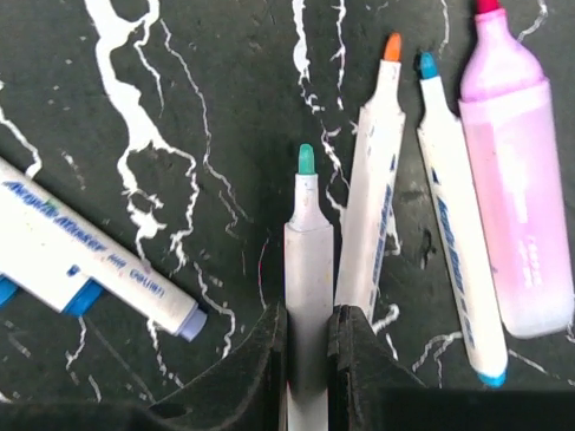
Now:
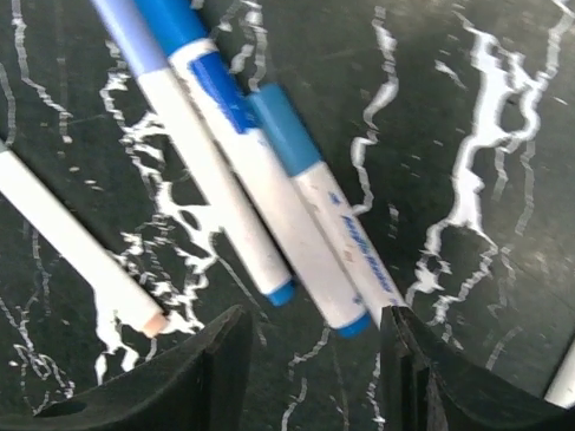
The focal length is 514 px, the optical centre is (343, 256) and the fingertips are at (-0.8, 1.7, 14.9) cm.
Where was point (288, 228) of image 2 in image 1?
out of view
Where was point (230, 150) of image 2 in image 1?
out of view
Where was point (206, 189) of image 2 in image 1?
out of view
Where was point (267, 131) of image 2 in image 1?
out of view
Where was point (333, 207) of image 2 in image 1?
out of view
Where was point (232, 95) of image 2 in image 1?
out of view
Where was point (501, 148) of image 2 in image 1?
[137, 42]
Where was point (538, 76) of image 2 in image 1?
out of view
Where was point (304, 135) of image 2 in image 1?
out of view
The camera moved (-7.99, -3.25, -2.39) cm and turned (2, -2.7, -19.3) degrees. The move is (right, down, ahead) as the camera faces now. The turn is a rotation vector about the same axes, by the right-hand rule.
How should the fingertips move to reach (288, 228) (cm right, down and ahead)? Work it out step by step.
In image 1: out of view, so can't triangulate
Depth by eye ≈ 18.1 cm
Right of the camera = (x - centre x) · depth / focal length = (288 - 343) · 18.1 / 514 = -1.9 cm
Down from the camera = (y - centre y) · depth / focal length = (228 - 256) · 18.1 / 514 = -1.0 cm
Offset = (right, down, depth) - fingertips = (-1.9, -1.0, 18.1) - (-0.8, 1.7, 14.9) = (-1.1, -2.7, 3.2) cm
Would the fingertips close on that exact spot? no
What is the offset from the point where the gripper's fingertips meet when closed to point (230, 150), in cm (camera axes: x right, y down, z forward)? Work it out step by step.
In image 1: out of view, so can't triangulate
Depth by eye ≈ 17.5 cm
Right of the camera = (x - centre x) · depth / focal length = (230 - 343) · 17.5 / 514 = -3.8 cm
Down from the camera = (y - centre y) · depth / focal length = (150 - 256) · 17.5 / 514 = -3.6 cm
Offset = (right, down, depth) - fingertips = (-3.8, -3.6, 17.5) - (-0.8, 1.7, 14.9) = (-3.0, -5.3, 2.6) cm
Would the fingertips close on that exact spot? no
